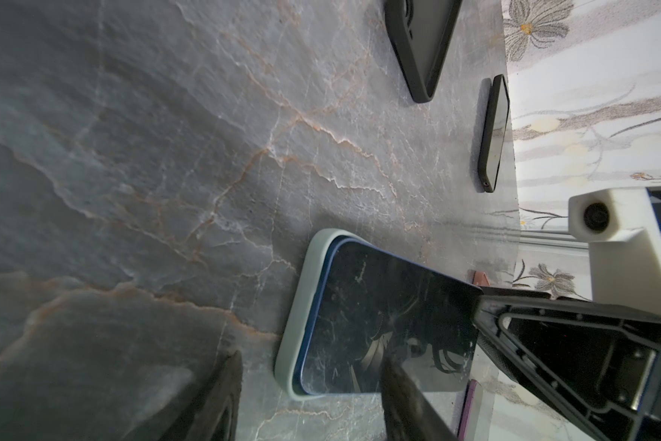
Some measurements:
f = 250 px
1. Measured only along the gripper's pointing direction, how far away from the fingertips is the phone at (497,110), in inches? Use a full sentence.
Counting only the direction the gripper points, the phone at (497,110) is ahead of the jaw tips by 12.4 inches.
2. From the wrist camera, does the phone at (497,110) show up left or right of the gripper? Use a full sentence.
Relative to the gripper, the phone at (497,110) is on the right.
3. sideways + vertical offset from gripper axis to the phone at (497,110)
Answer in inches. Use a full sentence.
In the gripper frame, pointing the fingers straight at the phone at (497,110) calls for a shift of 10.5 inches to the right and 2.4 inches up.
